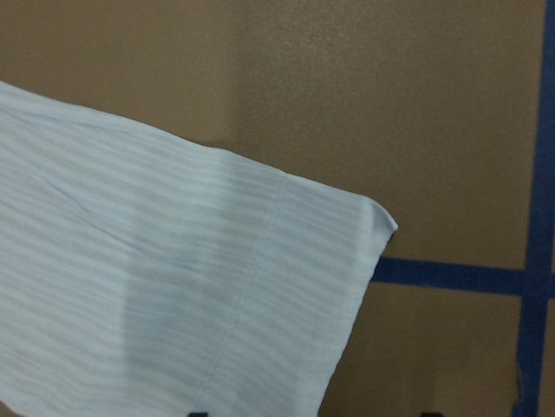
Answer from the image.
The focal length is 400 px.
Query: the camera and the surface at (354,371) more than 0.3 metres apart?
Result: No
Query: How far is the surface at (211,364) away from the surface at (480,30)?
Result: Roughly 0.166 metres
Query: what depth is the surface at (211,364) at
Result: Roughly 0.155 metres
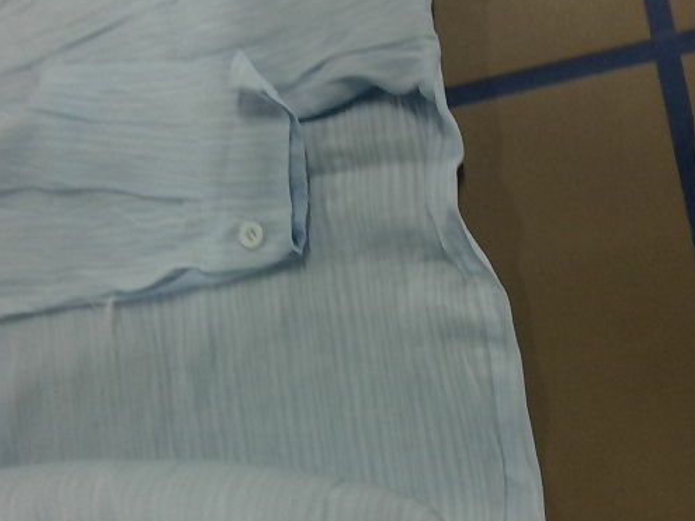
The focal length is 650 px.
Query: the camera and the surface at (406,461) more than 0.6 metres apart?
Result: No
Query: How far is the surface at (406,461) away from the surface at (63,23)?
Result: Roughly 0.293 metres
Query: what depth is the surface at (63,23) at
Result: Roughly 0.359 metres
